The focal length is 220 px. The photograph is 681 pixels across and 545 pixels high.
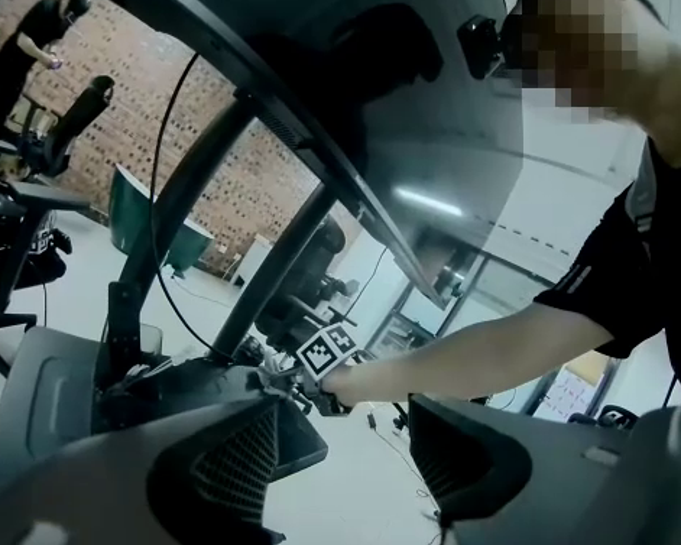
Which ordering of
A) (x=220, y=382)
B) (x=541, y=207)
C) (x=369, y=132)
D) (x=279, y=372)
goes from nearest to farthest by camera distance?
(x=369, y=132), (x=220, y=382), (x=279, y=372), (x=541, y=207)

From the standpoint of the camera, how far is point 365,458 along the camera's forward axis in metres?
1.163

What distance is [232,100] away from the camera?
25.1cm

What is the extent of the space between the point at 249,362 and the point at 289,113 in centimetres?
132.5

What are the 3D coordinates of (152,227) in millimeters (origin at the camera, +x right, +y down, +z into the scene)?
(-256, -66, 246)

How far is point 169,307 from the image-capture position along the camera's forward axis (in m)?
1.495

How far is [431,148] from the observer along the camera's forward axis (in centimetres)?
31.7

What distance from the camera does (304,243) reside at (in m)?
0.418

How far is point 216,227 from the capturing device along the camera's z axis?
273.5 centimetres

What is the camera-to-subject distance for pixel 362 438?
136.9 centimetres

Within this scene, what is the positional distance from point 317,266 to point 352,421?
4.184ft

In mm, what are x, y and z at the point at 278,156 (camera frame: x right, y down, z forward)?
(-876, -1645, 2875)

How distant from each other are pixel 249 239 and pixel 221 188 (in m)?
0.826

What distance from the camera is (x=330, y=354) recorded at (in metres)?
0.347

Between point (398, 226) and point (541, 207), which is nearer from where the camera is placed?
point (398, 226)

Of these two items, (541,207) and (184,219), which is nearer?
(184,219)

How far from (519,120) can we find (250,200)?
3037mm

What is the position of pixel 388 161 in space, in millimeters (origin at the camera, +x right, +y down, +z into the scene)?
(63, -150, 274)

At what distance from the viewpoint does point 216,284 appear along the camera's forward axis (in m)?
2.685

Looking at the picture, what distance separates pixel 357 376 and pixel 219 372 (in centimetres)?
26.7

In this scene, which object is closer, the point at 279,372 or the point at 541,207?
the point at 279,372

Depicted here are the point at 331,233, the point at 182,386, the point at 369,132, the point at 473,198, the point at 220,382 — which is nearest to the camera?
the point at 369,132

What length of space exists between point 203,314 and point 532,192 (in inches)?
142.12
